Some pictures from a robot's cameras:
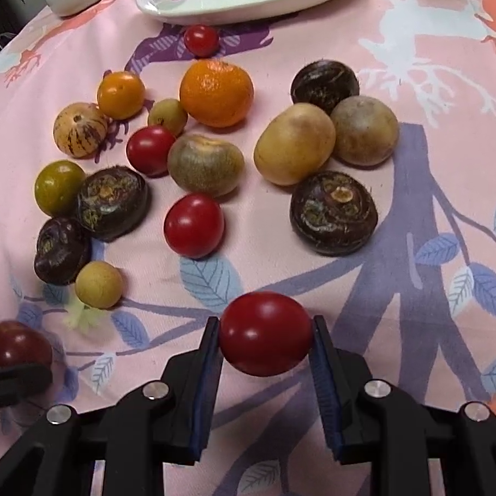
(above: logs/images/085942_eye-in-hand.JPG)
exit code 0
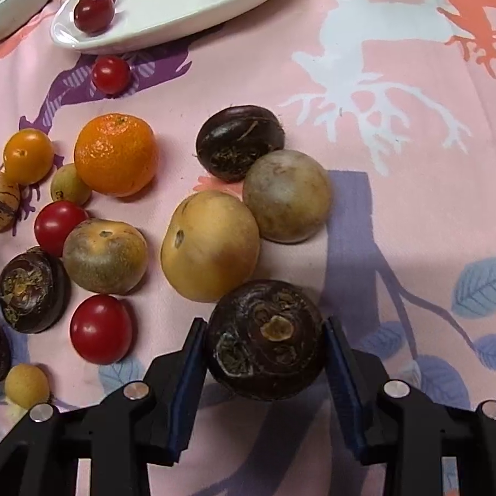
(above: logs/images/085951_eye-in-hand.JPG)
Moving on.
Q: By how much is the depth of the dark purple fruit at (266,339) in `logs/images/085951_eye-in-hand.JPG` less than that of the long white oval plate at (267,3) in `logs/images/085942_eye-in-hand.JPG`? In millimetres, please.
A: 116
